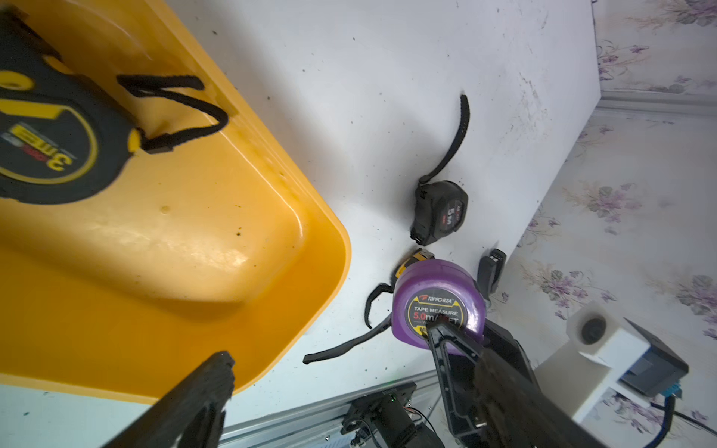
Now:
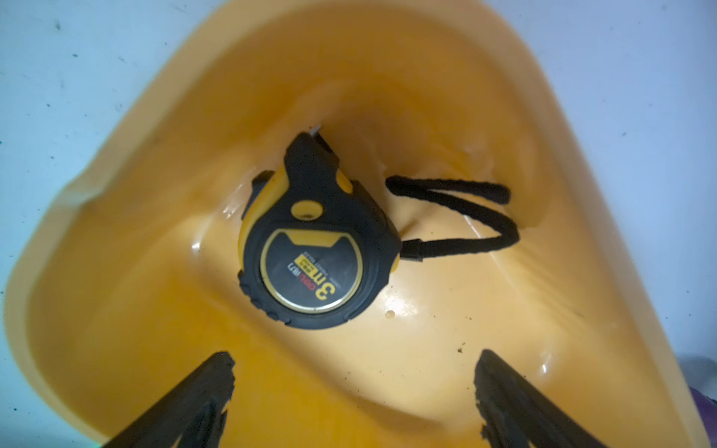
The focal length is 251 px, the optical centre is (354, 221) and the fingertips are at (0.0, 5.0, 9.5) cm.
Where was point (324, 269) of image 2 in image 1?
[52, 140]
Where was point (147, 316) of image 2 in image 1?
out of view
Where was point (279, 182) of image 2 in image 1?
out of view
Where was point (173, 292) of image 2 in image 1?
out of view
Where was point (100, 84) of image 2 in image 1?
out of view
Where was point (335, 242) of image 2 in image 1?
[58, 115]
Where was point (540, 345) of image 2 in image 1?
[295, 220]
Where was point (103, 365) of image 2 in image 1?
out of view
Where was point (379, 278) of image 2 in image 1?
[118, 151]
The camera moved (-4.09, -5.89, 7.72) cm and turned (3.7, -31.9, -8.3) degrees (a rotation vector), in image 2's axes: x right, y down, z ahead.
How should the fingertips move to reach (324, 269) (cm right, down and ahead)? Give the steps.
Same point in image 1: (52, 140)
Lens distortion: small
Without the rotation = (52, 140) rotated by (-3.7, 31.9, 8.3) degrees = (280, 160)
Disparity in y = 160 − 269 = -109 px
Pixels from centre = 160 − 221 = -61 px
Depth = (focal length × move down − pixels from centre × move ahead) / disparity = (251 × (-5.89) − (-61) × 7.72) / (-109) = (-1478.39 − (-470.92)) / (-109) = -1007.47 / (-109) = 9.2 cm
Right of the camera = (x − centre x) × depth / focal length = (324 − 354) × 9.2 / 251 = -1.1 cm
Down from the camera = (y − centre y) × depth / focal length = (269 − 221) × 9.2 / 251 = 1.8 cm
Offset = (right, down, depth) − fingertips = (-1.1, 1.8, 9.2) − (0.0, 5.0, 9.5) = (-1.1, -3.2, -0.3) cm
Between the fingers? no
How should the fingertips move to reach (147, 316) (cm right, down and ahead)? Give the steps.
Same point in image 1: out of view, so can't triangulate
Depth ≈ 11.4 cm
Right of the camera ≈ -9.4 cm
Down from the camera ≈ 4.1 cm
Offset = (right, down, depth) − fingertips = (-9.4, 4.1, 11.4) − (0.0, 5.0, 9.5) = (-9.4, -0.9, 1.9) cm
Between the fingers? no
